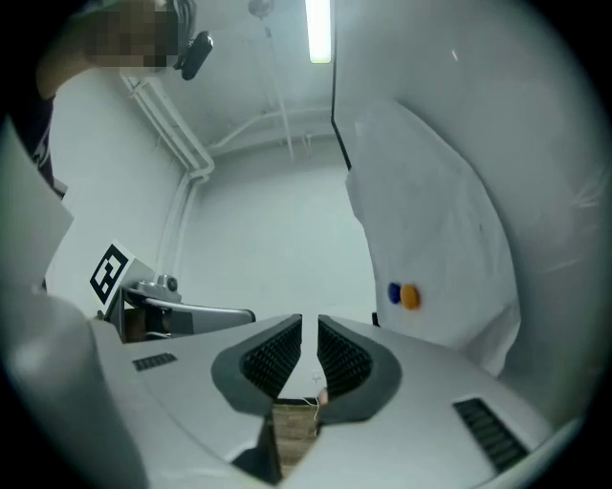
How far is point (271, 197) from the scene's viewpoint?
175.1 centimetres

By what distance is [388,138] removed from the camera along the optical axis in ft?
0.426

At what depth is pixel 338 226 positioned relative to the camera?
1.555 meters

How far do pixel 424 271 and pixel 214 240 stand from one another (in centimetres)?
192.9

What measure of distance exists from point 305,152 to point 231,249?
5.783 feet

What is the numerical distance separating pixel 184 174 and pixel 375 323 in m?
2.488

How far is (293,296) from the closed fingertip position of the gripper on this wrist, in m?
1.324

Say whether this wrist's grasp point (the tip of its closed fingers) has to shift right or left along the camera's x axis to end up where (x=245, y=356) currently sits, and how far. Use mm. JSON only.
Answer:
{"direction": "left", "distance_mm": 18}

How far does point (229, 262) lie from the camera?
1.491 metres

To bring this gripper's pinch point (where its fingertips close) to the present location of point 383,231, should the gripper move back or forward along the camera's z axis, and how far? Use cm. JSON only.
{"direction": "forward", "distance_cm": 9.3}

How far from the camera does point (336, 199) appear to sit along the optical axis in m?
1.676

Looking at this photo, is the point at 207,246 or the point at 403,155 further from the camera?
the point at 207,246

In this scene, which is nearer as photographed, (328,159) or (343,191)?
(343,191)

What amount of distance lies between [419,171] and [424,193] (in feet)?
0.070

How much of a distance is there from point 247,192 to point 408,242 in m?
2.027

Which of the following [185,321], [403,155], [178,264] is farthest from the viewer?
[178,264]

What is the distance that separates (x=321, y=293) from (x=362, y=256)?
562mm

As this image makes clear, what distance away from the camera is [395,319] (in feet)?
0.570

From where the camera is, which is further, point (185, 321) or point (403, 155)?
point (403, 155)

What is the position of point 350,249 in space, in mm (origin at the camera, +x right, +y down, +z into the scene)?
(453, 53, 1460)

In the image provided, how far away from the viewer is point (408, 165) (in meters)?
0.118

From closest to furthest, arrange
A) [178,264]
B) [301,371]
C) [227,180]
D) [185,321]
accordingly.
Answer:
1. [185,321]
2. [301,371]
3. [178,264]
4. [227,180]

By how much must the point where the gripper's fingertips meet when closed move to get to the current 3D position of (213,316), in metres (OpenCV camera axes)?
(-0.071, 0.008, -0.004)

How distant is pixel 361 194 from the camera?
9.67 inches

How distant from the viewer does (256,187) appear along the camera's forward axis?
1.827 m

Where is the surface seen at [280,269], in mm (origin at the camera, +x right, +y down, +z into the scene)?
(-262, 255, 1438)

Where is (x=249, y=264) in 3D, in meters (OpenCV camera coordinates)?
(-0.612, 0.207, 1.474)
